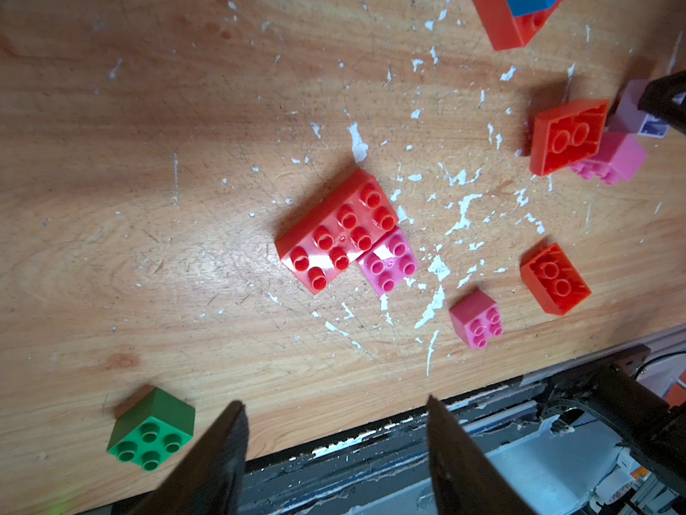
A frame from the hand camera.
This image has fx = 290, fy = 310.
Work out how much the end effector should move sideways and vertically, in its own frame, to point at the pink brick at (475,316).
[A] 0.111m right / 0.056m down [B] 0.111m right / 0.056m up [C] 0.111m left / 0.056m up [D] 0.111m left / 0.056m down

[A] 0.111m right / 0.056m down

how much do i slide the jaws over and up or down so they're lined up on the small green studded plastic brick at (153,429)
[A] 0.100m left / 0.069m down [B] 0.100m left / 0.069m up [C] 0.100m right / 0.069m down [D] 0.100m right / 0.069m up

[A] 0.100m left / 0.069m down

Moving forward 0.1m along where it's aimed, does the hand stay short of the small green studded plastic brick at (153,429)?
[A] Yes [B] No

[B] No

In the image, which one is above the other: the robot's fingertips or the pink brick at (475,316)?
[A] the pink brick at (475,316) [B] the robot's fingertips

[A] the pink brick at (475,316)

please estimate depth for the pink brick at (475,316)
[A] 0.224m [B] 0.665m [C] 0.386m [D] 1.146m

[A] 0.224m

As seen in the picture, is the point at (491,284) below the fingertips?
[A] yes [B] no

[B] no

